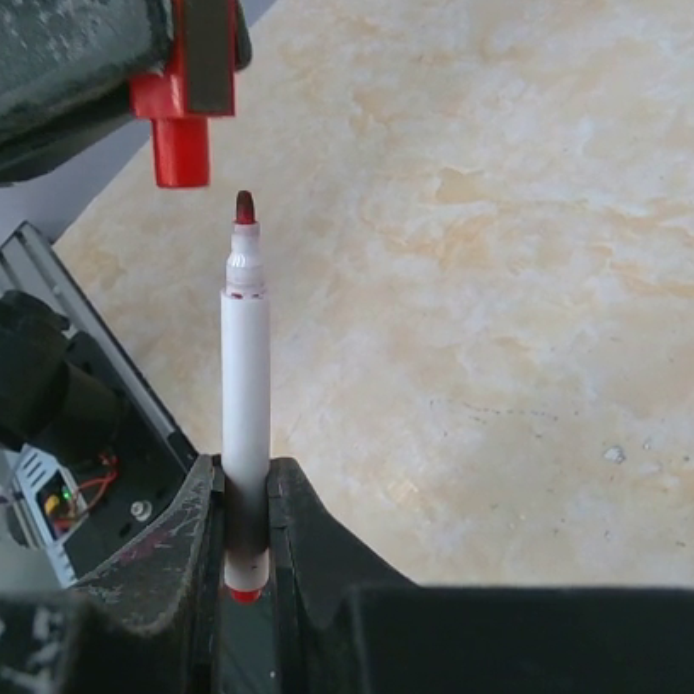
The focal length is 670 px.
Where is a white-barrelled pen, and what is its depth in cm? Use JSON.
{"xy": [244, 381], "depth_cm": 12.1}
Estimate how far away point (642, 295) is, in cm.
33.7
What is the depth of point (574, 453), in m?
0.323
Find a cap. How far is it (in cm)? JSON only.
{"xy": [181, 140], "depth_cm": 10.0}
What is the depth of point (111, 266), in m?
0.587
